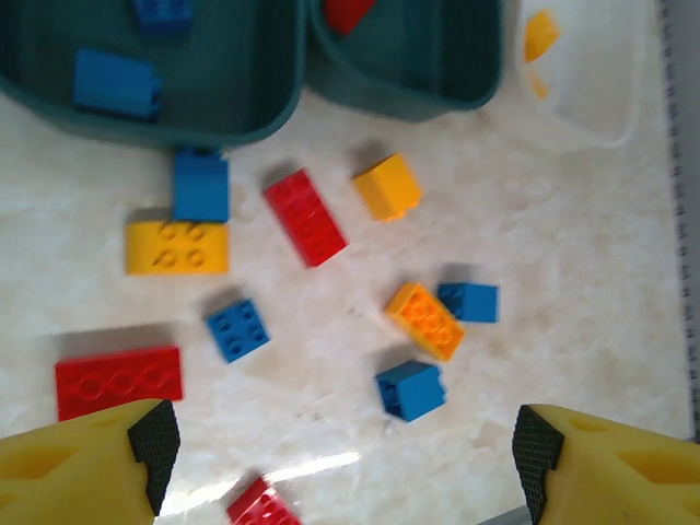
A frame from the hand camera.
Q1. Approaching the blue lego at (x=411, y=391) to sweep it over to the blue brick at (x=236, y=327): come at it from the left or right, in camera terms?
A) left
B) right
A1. B

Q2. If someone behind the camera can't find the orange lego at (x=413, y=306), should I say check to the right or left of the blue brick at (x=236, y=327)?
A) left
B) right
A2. B

